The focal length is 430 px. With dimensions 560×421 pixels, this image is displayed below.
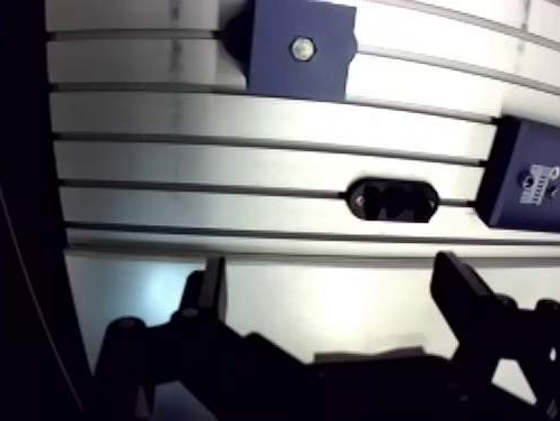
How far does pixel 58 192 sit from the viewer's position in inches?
15.94

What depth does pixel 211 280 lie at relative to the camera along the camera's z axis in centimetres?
14.2

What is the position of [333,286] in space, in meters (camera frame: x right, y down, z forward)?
(0.061, 0.086, 0.482)

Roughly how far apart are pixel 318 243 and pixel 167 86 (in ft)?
0.744

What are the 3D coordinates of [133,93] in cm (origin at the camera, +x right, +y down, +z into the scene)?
(-13.3, -10.7, 36.6)

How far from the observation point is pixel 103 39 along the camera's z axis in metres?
0.338

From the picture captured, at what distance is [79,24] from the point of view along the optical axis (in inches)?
12.87

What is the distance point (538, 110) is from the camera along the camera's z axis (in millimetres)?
412

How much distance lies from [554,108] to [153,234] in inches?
18.67

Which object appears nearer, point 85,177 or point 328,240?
point 85,177

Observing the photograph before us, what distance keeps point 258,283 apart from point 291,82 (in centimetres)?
23.9

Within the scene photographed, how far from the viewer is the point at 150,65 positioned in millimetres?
355

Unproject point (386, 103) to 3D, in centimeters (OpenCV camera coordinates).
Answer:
(10.4, -10.4, 40.2)

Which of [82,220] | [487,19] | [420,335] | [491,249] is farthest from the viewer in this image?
[420,335]

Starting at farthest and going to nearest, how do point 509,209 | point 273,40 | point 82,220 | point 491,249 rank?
point 491,249 → point 509,209 → point 82,220 → point 273,40

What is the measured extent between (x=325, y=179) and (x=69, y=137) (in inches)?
10.19

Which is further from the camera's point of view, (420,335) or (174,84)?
(420,335)

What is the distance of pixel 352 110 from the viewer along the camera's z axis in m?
0.396

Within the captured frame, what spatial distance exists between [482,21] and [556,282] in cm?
38.7

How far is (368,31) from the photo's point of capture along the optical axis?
361 mm

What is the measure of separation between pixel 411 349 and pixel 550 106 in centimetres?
36.3

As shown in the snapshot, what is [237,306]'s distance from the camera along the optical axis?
48.3cm

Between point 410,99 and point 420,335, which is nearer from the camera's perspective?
point 410,99
